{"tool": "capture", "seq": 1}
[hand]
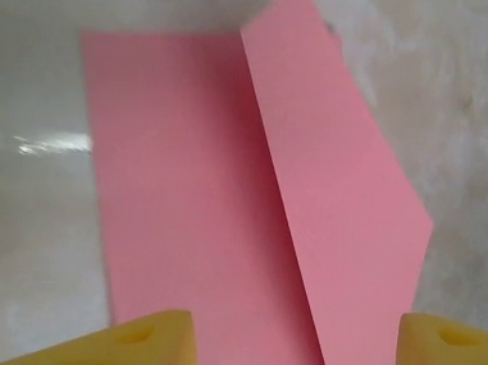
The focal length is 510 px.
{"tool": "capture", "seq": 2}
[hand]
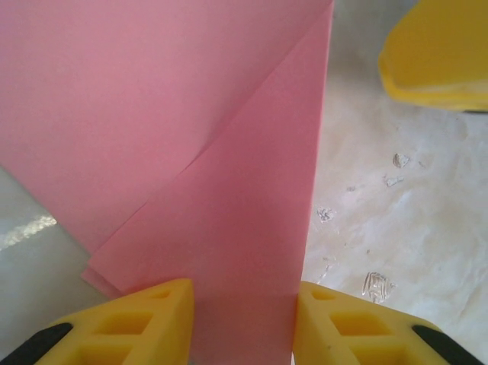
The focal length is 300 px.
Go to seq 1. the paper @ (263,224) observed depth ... 169 mm
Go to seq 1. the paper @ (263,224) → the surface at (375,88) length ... 76 mm
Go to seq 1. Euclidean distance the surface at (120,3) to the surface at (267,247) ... 90 mm
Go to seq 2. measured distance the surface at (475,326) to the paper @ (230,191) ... 159 mm
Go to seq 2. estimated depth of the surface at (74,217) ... 85 mm
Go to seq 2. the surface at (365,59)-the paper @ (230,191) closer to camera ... The paper @ (230,191)
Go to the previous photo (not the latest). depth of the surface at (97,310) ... 136 mm
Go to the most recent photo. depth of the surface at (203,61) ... 99 mm
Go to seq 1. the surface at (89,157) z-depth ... 129 mm
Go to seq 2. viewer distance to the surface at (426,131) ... 141 mm
